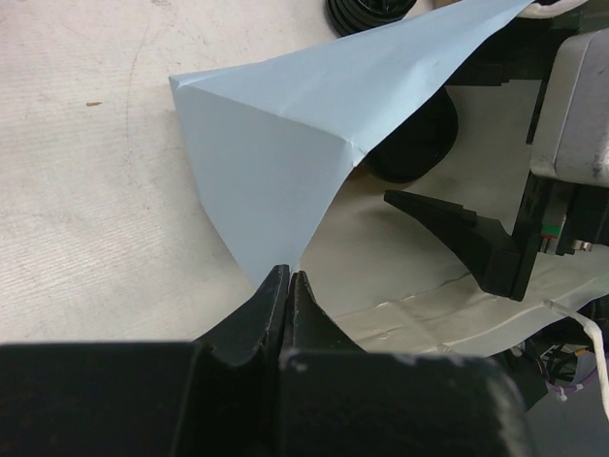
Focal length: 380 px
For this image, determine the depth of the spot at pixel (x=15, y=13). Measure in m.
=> The spot at pixel (x=15, y=13) sits about 0.321 m away.
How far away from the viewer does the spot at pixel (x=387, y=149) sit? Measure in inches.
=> Its depth is about 11.9 in.
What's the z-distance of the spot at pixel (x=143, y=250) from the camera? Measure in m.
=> Estimated at 0.335 m.
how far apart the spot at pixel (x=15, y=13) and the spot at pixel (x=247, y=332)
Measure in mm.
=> Straight line: 390 mm.
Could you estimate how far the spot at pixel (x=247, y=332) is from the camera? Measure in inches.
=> 3.3 in, roughly.
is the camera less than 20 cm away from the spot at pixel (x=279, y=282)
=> yes
